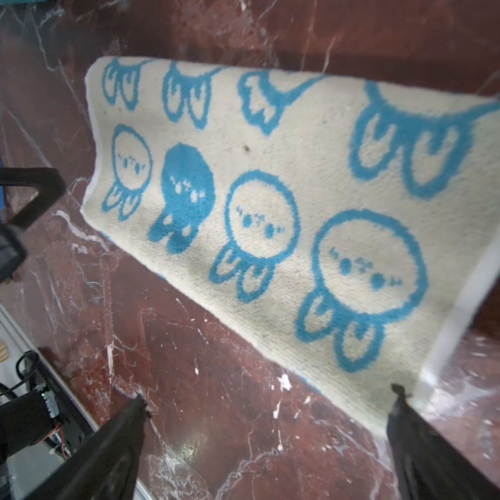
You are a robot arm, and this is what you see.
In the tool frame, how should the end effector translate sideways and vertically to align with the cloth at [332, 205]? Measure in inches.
Go 1.3 in to the right and 1.9 in up.
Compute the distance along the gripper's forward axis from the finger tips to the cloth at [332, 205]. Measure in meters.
0.055 m more.
